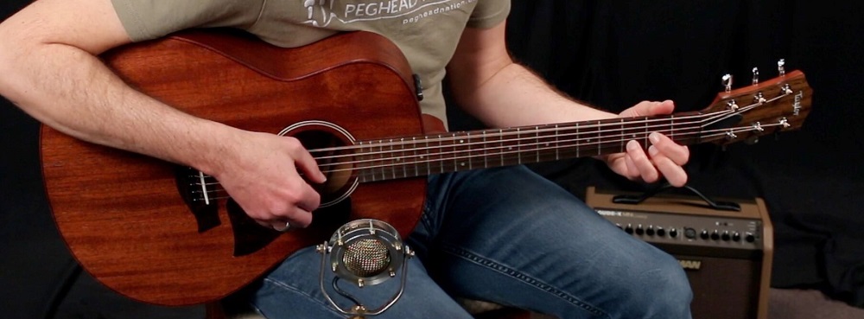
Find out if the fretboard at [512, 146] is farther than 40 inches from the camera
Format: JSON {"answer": true}
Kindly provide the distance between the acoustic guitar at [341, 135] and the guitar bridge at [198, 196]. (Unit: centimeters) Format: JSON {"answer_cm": 20.1}
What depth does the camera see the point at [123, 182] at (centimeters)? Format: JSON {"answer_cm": 178.7}
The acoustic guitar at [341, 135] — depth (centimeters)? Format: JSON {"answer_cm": 184.7}
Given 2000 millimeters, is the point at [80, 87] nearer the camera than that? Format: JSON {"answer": true}
